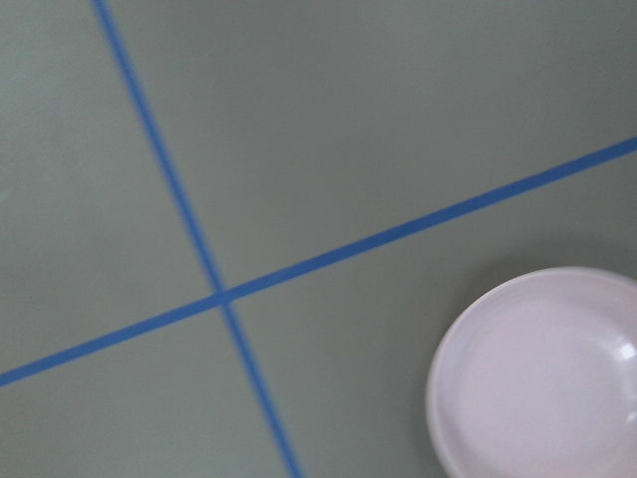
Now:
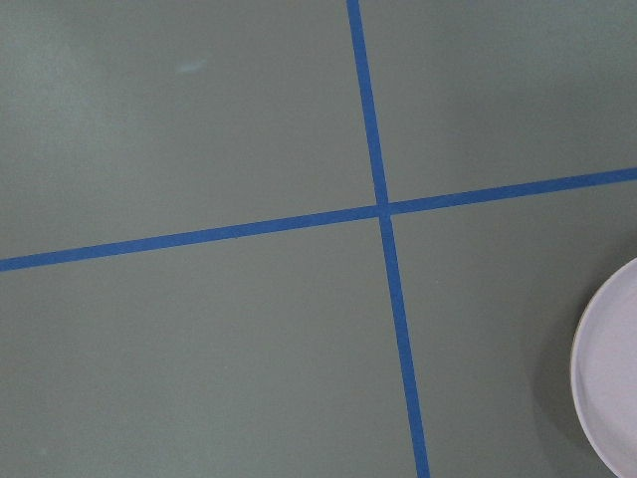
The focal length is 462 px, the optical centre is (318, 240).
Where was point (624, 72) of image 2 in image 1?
out of view
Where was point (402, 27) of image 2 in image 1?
out of view
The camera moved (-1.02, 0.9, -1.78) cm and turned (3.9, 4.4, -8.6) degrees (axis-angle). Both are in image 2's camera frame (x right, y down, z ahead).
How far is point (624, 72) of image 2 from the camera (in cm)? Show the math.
Same point in image 1: out of view, so can't triangulate
Depth by eye ≈ 37.7 cm
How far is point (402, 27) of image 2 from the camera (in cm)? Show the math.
Same point in image 1: out of view, so can't triangulate
Depth by eye ≈ 38.5 cm
